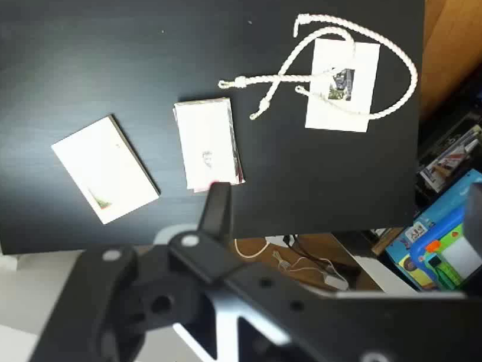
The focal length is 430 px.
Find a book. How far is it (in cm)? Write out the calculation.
Position in the image: (97, 157)
Edges: (80, 130), (131, 211)
Size in the image = √((131 - 80)² + (211 - 130)²) = 96 px
Physical size ≈ 19.7 cm
Distance = focal length · physical size / size in the image = 430 · 19.7 / 96 = 88.2 cm
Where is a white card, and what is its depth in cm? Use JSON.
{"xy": [347, 87], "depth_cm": 88.1}
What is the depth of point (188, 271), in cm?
10.5
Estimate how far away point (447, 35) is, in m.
1.360
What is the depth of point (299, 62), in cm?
85.9
